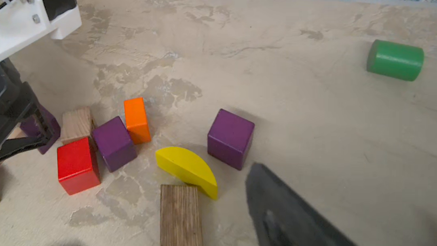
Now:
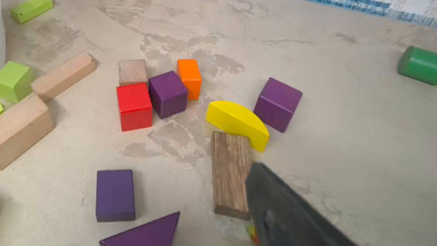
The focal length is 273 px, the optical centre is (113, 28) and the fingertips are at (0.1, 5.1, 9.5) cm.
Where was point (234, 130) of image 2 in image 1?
[183, 179]
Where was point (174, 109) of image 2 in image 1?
[122, 160]
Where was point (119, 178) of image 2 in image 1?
out of view
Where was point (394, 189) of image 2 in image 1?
[363, 226]
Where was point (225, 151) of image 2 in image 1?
[172, 210]
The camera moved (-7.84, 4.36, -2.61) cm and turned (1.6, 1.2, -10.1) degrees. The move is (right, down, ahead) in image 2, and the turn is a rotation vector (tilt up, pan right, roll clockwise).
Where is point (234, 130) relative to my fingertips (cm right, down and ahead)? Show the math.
In image 1: (183, 179)
Lens distortion: small
Corrected for the turn = (183, 179) rotated by (-1.6, -1.2, 10.1) degrees = (150, 198)
Parallax in x = 150 - 234 = -84 px
Pixels from centre = 150 - 113 = 37 px
Depth = (focal length * move right - pixels from centre * move ahead) / parallax = (273 * (-7.84) - 37 * (-2.61)) / (-84) = (-2140.32 - (-96.57)) / (-84) = -2043.75 / (-84) = 24.3 cm
Right of the camera ≈ 10.8 cm
Down from the camera ≈ 8.4 cm
From the fingertips = (right, down, depth) - fingertips = (10.8, 8.4, 24.3) - (0.1, 5.1, 9.5) = (10.7, 3.3, 14.8) cm
Between the fingers? no
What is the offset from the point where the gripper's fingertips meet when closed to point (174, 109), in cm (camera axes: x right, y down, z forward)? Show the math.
In image 1: (122, 160)
Lens distortion: small
Corrected for the turn = (122, 160) rotated by (-1.6, -1.2, 10.1) degrees = (92, 169)
Parallax in x = 92 - 174 = -82 px
Pixels from centre = 92 - 113 = -21 px
Depth = (focal length * move right - pixels from centre * move ahead) / parallax = (273 * (-7.84) - (-21) * (-2.61)) / (-82) = (-2140.32 - 54.81) / (-82) = -2195.13 / (-82) = 26.8 cm
Right of the camera ≈ 6.0 cm
Down from the camera ≈ 7.3 cm
From the fingertips = (right, down, depth) - fingertips = (6.0, 7.3, 26.8) - (0.1, 5.1, 9.5) = (5.9, 2.2, 17.3) cm
Between the fingers? no
